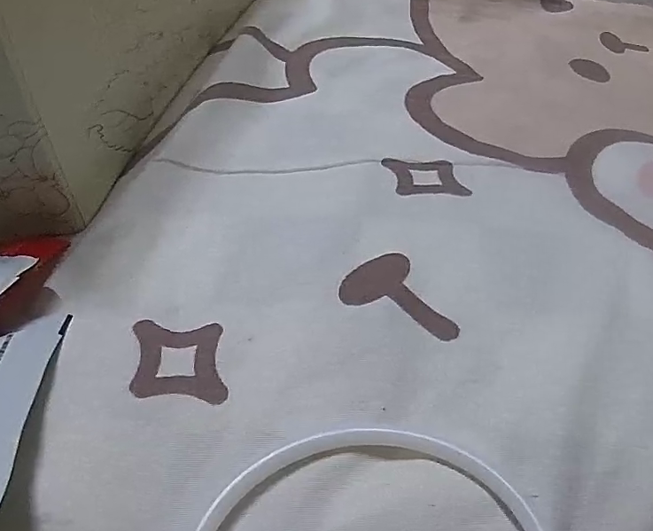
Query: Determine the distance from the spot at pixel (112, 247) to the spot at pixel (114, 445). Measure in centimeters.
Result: Close to 7.3 cm.
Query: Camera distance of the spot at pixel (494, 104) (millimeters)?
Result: Somewhere near 240 mm.
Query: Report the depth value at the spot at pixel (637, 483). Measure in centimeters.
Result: The camera is 10.5 cm from the spot at pixel (637, 483).
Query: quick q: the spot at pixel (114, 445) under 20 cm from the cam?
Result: yes
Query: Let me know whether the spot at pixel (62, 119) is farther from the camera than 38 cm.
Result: no
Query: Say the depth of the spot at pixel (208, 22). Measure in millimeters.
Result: Somewhere near 270 mm.
